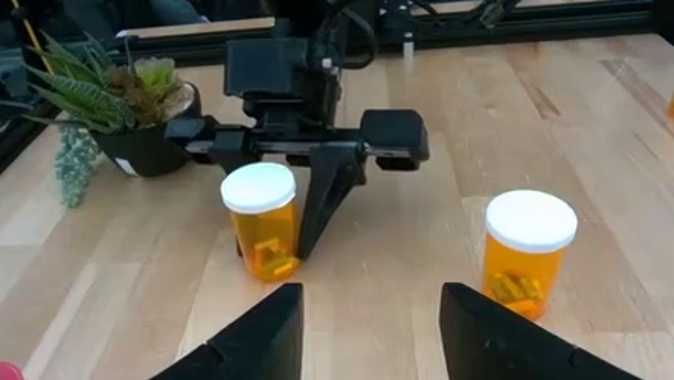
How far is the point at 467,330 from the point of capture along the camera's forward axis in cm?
8.9

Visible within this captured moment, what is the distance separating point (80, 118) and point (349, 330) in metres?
0.265

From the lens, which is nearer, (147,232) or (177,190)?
(147,232)

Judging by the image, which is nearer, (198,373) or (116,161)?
(198,373)

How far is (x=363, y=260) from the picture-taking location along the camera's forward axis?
1.102 ft

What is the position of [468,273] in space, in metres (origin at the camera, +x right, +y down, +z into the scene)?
(0.085, 0.054, 0.319)

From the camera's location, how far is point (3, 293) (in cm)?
33.2

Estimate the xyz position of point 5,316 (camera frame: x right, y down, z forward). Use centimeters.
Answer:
(-22.2, 8.5, 31.4)

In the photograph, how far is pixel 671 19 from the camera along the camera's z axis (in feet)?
1.966

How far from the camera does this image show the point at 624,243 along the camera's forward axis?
13.10 inches

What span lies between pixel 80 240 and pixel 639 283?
0.392 m

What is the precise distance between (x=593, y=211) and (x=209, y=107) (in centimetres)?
38.8

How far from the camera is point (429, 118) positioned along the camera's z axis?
1.601 feet

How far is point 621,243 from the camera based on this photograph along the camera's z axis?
0.333m

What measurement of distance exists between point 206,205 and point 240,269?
8.6cm

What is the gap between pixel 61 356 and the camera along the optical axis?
0.284 metres

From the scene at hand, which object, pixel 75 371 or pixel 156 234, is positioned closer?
pixel 75 371

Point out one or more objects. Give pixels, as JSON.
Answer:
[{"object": "table", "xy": [235, 304]}]
